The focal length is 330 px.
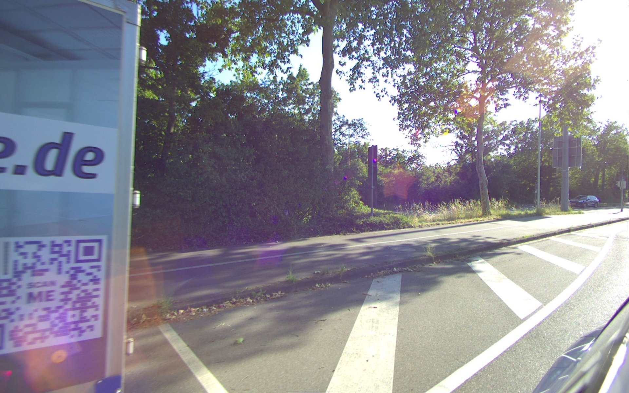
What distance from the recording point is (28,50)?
1595 millimetres

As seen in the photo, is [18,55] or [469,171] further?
[469,171]

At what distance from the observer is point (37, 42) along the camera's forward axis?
162cm

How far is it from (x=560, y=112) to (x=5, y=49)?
874 inches

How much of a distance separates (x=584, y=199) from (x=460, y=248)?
46.8 metres

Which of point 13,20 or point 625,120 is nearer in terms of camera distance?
point 13,20

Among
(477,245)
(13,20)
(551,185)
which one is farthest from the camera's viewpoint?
(551,185)

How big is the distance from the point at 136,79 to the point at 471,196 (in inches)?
1714

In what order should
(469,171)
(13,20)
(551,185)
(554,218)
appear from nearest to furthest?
1. (13,20)
2. (554,218)
3. (469,171)
4. (551,185)

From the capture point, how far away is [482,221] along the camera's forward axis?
1543cm

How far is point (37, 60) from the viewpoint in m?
1.62

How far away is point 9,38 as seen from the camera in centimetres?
154

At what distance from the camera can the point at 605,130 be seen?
5788 centimetres

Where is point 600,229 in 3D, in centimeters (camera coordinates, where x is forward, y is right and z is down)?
(1426, 1273, 157)

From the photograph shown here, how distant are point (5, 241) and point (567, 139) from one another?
3532 cm

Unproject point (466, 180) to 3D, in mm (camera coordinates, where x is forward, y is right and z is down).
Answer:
(49479, 23751, -1790)

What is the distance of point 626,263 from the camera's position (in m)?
7.32

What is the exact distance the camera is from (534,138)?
51.4 meters

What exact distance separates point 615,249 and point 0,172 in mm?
13007

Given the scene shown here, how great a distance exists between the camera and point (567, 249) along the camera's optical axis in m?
9.25

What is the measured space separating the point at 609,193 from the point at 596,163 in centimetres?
690

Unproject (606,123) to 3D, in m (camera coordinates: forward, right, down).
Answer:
(59.57, 54.32, -12.12)

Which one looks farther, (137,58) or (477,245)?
(477,245)
